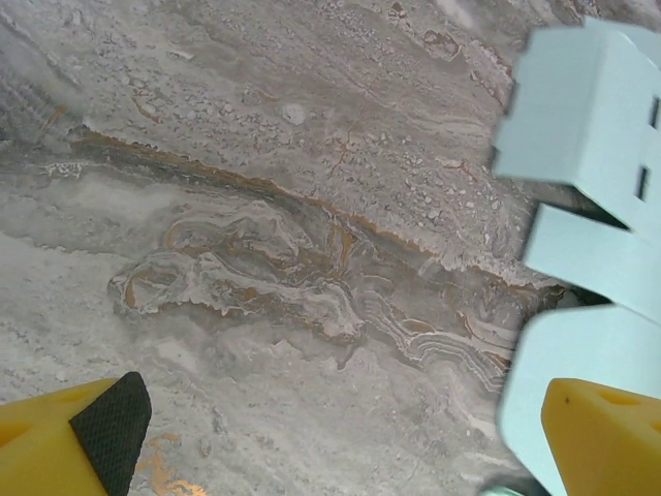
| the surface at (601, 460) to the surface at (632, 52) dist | 23.4 centimetres |
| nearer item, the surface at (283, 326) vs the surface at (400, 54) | the surface at (283, 326) |
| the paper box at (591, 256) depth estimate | 20.7 centimetres |
